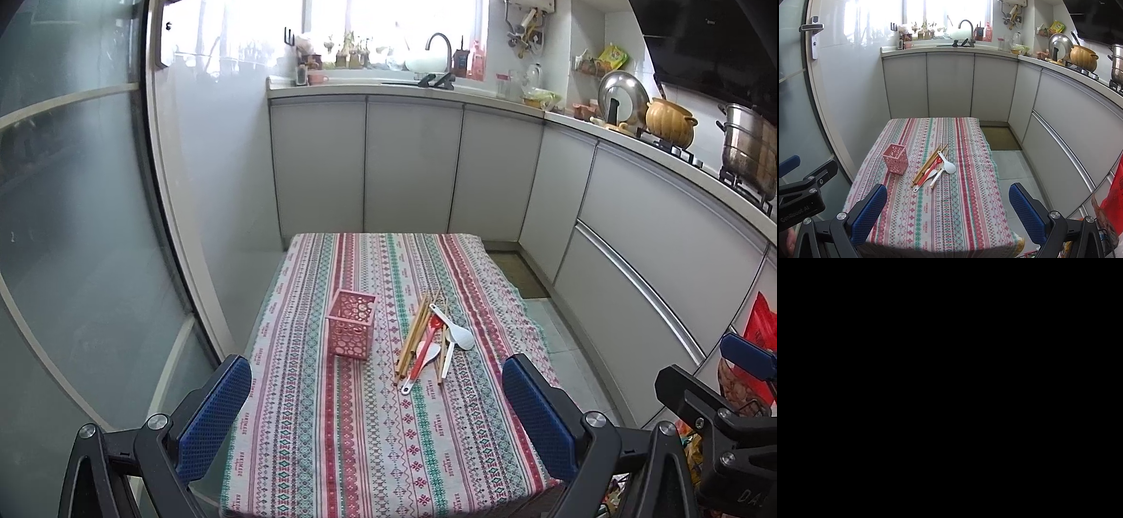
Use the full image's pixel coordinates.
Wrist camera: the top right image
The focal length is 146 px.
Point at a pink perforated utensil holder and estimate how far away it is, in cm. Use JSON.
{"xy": [896, 162], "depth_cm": 52.7}
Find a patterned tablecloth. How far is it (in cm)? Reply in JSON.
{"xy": [948, 213], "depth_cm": 45.0}
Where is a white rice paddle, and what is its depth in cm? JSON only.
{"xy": [948, 166], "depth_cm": 60.8}
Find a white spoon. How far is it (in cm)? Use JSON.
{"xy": [929, 176], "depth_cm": 56.4}
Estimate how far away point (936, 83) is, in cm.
121.3
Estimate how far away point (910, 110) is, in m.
1.373
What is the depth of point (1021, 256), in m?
0.484
